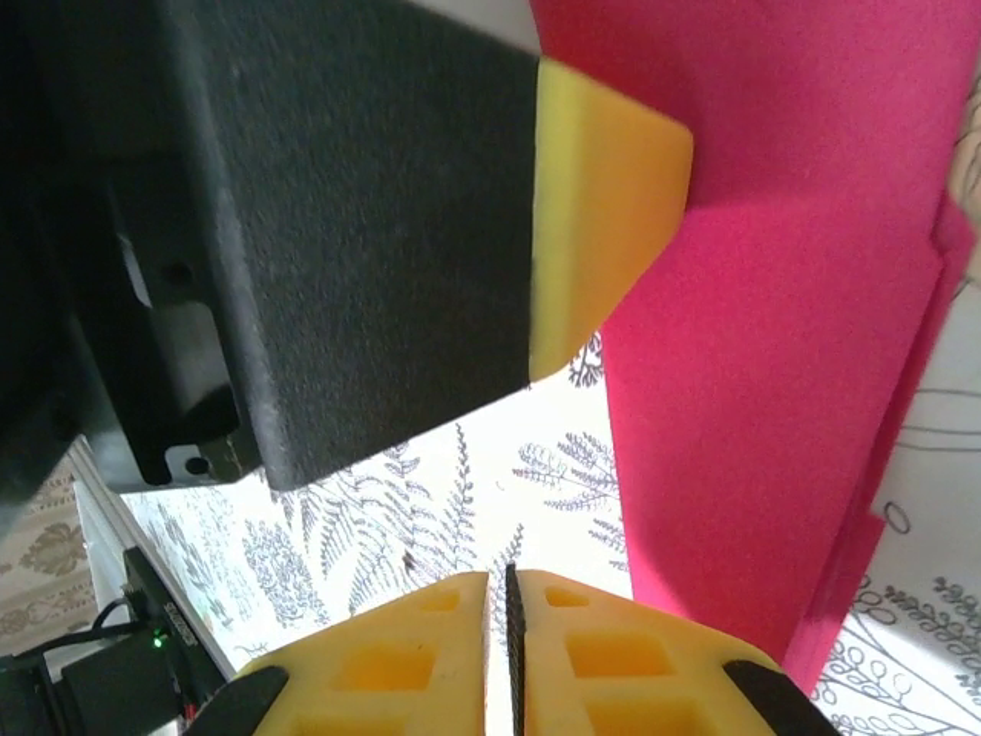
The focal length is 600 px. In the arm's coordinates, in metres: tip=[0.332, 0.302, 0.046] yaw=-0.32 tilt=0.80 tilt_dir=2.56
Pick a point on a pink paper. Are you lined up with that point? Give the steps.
Pink paper: pixel (764, 345)
Spot straight below the gripper: (625, 517)
Error right in the image ≈ 0.024 m
Error up in the image ≈ 0.039 m
Image right, in the arm's axes = (cos(yaw), sin(yaw)) = (cos(-0.32), sin(-0.32)) = (0.949, -0.315)
Image up, in the arm's axes = (-sin(yaw), cos(yaw)) = (0.315, 0.949)
Move = error right * image right + error up * image up = 0.024 * (0.949, -0.315) + 0.039 * (0.315, 0.949) = (0.035, 0.029) m
Goal = tip + move = (0.332, 0.302) + (0.035, 0.029) = (0.367, 0.331) m
Distance to move = sqrt(0.035^2 + 0.029^2) = 0.045 m
Lined up (within 0.02 m)? 0.045 >= 0.02, so no
